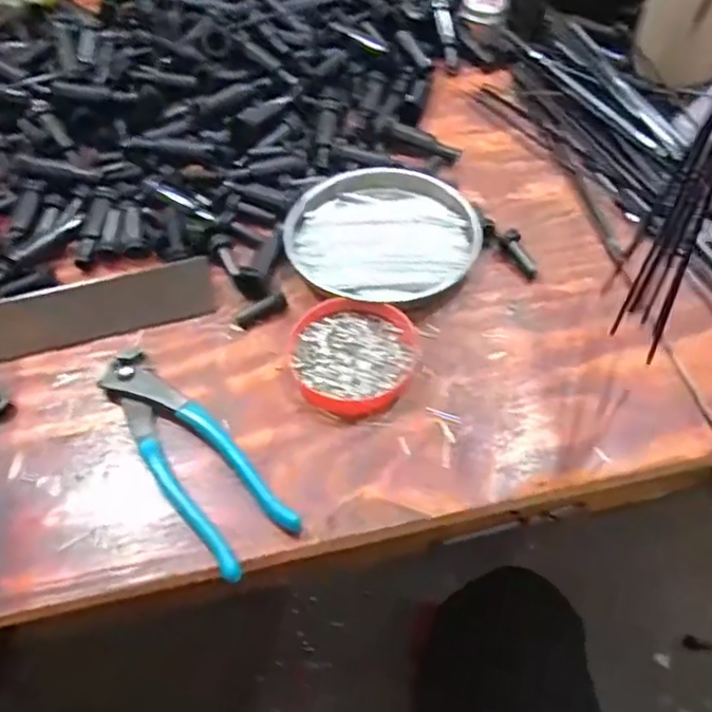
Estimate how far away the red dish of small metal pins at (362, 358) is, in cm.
43.0
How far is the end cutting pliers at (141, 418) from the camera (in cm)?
39.5
